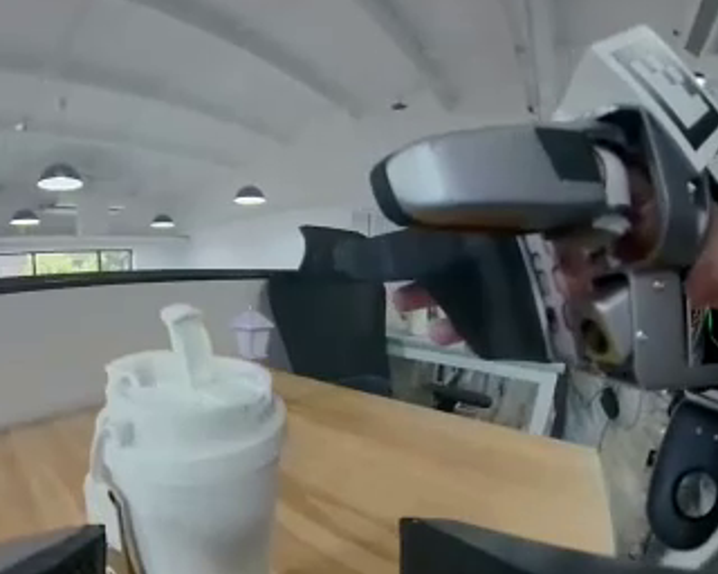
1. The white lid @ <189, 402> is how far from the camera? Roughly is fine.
Somewhere near 11cm.
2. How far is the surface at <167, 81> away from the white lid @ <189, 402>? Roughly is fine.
Just about 539cm.
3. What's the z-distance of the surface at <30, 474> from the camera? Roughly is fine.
Around 25cm.
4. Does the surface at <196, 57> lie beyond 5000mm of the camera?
No.
